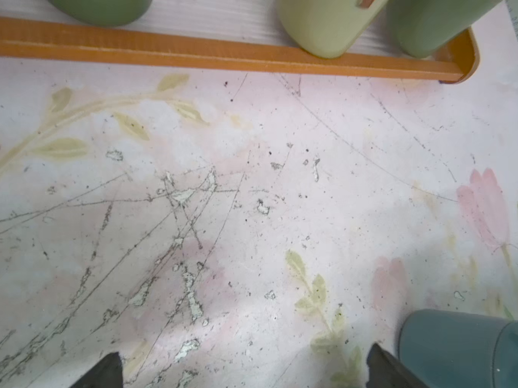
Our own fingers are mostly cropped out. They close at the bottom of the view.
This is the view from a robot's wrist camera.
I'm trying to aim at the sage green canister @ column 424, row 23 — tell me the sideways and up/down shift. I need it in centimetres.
Needs 17.2 centimetres to the right and 13.7 centimetres up to point at the sage green canister @ column 424, row 23.
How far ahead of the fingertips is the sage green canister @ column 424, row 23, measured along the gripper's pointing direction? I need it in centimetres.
Around 24.1 centimetres to go.
